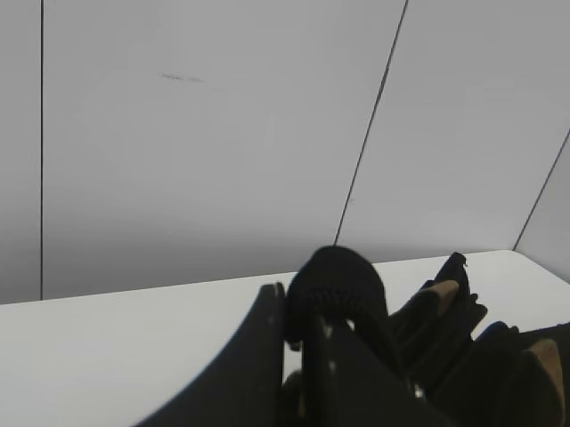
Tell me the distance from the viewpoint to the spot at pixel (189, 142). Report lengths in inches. about 22.0 inches
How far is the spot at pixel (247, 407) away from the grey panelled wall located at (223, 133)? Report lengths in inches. about 20.6 inches
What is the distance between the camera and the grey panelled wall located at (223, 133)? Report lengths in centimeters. about 57.0 centimeters
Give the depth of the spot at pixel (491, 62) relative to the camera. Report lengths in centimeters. about 66.6 centimeters
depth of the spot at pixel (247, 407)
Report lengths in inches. about 2.6 inches
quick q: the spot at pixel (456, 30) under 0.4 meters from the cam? no
